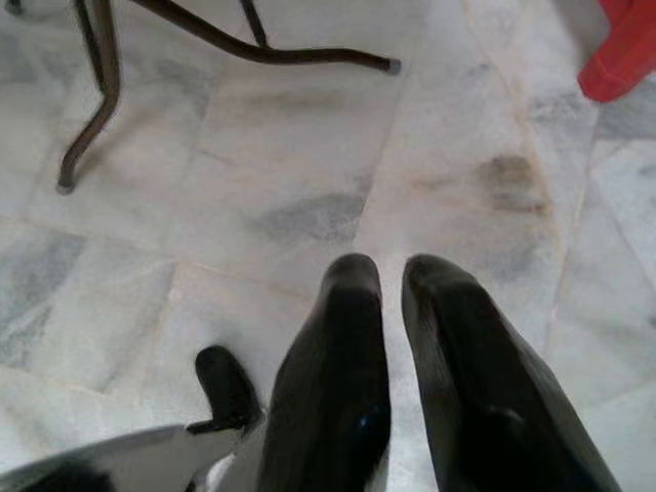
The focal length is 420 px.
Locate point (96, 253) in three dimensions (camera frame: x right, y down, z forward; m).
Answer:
(-0.411, 0.019, 0.728)

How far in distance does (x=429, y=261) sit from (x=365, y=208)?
1.986 ft

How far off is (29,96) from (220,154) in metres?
0.449

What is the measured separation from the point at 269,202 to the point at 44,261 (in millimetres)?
425

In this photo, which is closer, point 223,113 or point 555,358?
point 555,358

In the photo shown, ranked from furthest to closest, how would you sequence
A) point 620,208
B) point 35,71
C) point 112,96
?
point 35,71, point 620,208, point 112,96

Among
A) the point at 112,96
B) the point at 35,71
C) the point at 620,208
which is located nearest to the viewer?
the point at 112,96

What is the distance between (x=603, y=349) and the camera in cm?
62.7

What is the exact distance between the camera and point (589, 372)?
0.624 m

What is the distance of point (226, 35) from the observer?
54.3 cm

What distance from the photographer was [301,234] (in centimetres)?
69.2

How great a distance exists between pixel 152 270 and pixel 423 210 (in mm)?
474

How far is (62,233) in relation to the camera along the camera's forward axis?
745 millimetres

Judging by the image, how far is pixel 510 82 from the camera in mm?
710

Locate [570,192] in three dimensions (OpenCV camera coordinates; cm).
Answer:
(39.8, -8.4, 67.2)

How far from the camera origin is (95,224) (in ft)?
2.423

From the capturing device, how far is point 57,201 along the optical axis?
759mm

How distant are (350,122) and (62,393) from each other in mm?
674

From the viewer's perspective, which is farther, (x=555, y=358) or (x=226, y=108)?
(x=226, y=108)

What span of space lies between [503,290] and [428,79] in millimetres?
385

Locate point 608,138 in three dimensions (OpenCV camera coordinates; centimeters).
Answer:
(46.7, -17.4, 68.2)

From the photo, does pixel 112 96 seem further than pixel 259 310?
No

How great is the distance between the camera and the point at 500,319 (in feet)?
0.229
